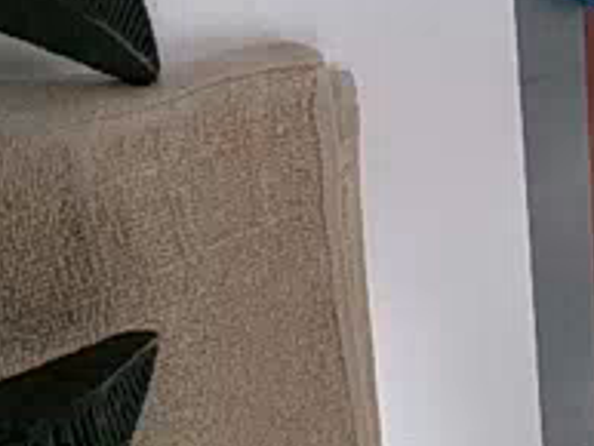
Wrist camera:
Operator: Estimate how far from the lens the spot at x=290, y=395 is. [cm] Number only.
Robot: 25.7
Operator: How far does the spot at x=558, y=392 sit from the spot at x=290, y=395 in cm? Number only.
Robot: 192.3
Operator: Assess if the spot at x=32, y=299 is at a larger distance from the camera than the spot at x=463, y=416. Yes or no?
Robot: no
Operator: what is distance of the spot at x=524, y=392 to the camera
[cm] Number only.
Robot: 35.8
